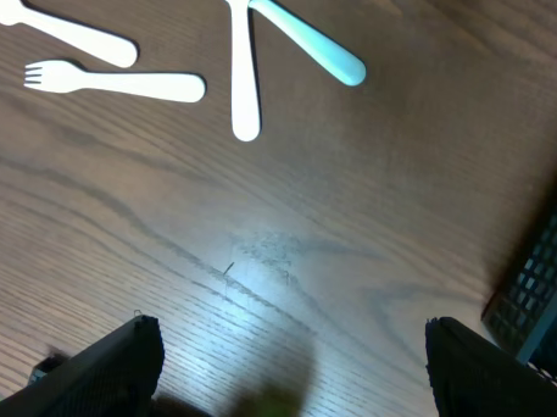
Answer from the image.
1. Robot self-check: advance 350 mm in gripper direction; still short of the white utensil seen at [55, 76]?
No.
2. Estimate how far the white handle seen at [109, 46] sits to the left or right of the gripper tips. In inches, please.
Left by 6.0 in.
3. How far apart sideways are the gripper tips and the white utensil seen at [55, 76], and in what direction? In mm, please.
Left by 200 mm.
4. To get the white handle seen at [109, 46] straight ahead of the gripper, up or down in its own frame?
Up.
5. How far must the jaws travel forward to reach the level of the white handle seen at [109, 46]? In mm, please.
Around 282 mm.
